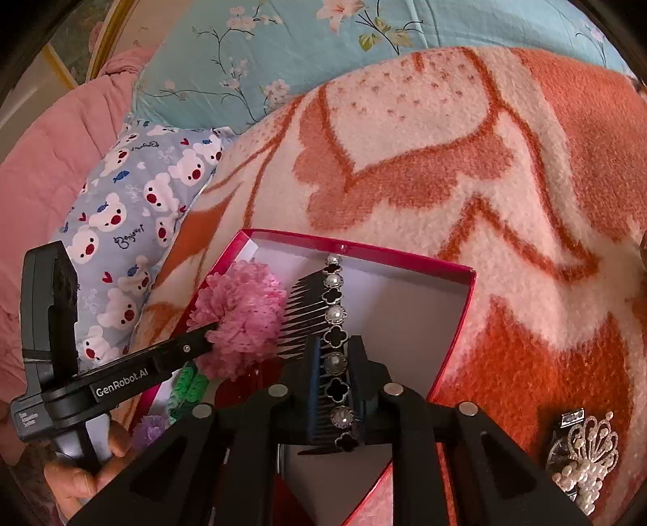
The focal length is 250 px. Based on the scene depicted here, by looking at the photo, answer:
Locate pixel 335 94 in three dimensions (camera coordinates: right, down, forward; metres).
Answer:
(0.009, -0.229, 0.250)

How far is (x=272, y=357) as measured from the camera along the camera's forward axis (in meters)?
0.146

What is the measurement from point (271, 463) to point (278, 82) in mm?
421

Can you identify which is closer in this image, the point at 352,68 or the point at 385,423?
the point at 385,423

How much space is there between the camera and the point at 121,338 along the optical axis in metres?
0.295

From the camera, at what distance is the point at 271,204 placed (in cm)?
26.5

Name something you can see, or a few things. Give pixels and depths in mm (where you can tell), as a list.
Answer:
- purple scrunchie (150,431): 145 mm
- pearl crown clip (586,453)
- black comb (336,316): 132 mm
- bear-print pillow (134,211): 303 mm
- box (364,251): 146 mm

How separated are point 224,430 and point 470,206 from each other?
0.187 metres

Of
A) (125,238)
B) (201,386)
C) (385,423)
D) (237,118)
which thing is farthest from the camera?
(237,118)

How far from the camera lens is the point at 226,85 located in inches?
11.97

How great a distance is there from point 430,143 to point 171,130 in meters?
0.469

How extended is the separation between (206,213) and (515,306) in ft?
1.329

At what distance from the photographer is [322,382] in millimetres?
112

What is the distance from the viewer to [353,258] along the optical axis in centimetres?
16.2

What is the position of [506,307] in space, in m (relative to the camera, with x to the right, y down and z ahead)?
(0.100, 0.016, 0.114)

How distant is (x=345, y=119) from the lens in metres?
0.251

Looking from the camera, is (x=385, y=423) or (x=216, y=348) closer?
(x=385, y=423)

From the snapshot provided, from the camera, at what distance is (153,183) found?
0.326 metres
